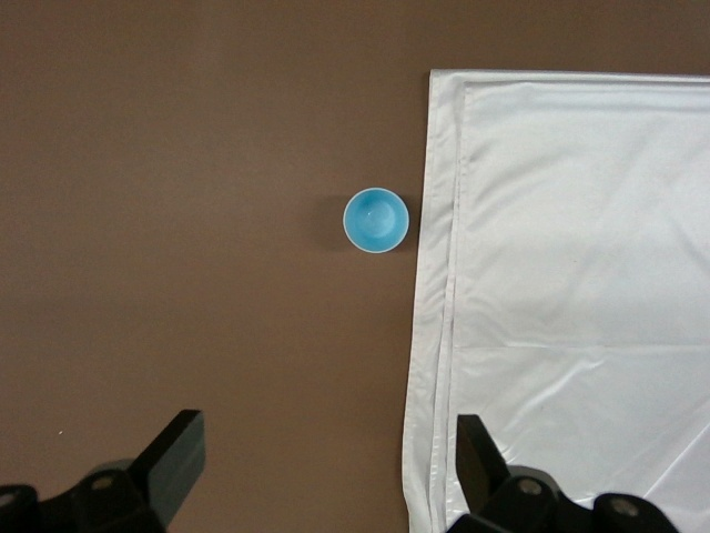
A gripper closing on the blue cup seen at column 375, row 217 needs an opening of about 86 mm.
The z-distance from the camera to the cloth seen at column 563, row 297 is 590 mm.
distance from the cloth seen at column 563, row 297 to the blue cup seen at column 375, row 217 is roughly 281 mm
